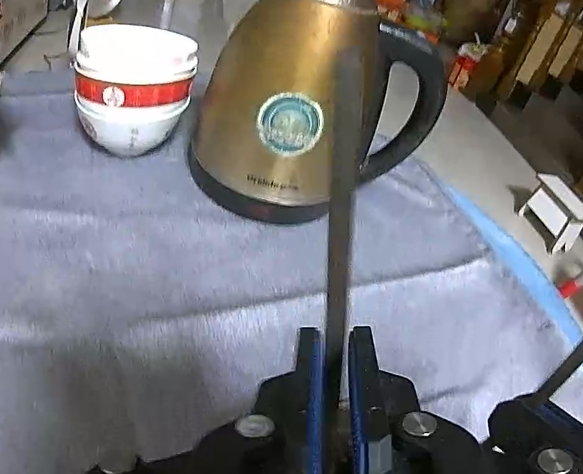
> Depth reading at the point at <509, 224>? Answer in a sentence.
The camera sees the point at <509, 224> at a depth of 1.75m.
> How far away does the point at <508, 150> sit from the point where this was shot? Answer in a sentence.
From the viewpoint of this photo, the point at <508, 150> is 2.42m away.
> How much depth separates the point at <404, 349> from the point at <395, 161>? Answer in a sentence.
The point at <395, 161> is farther from the camera than the point at <404, 349> by 0.10m.
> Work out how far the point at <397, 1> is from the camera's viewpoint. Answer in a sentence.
The distance between the camera and the point at <397, 1> comes out to 3.68m.
